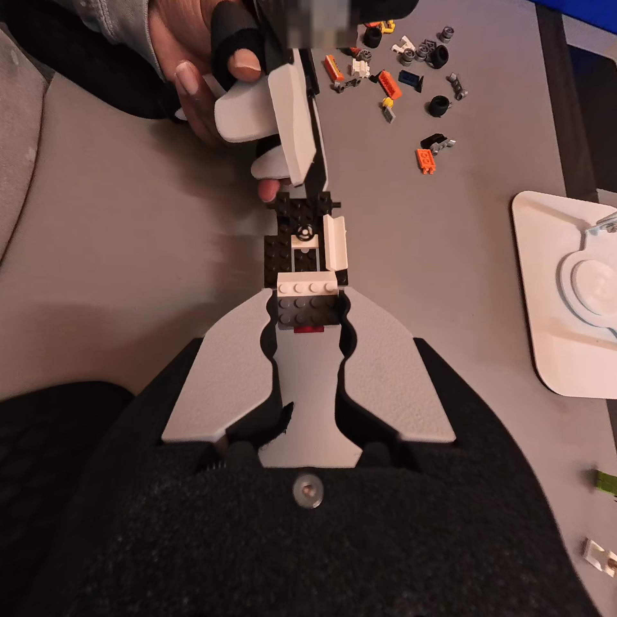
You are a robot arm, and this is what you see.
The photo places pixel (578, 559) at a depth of 0.22 m.
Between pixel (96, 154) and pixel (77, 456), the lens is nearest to pixel (77, 456).
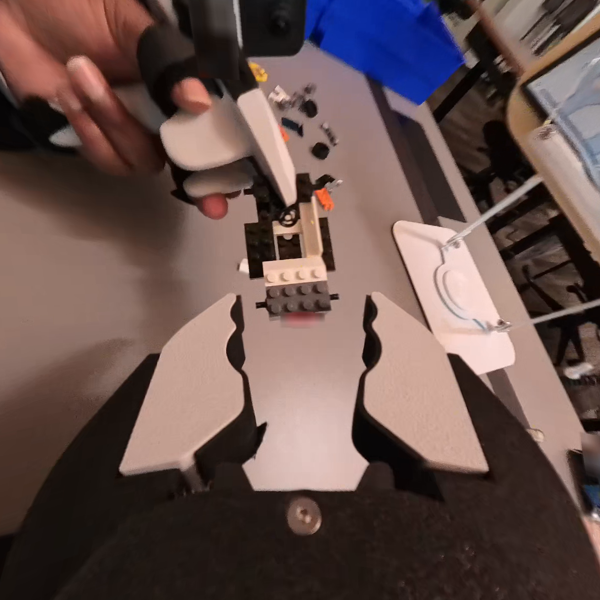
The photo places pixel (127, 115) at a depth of 0.16 m.
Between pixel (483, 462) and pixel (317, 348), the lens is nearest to pixel (483, 462).
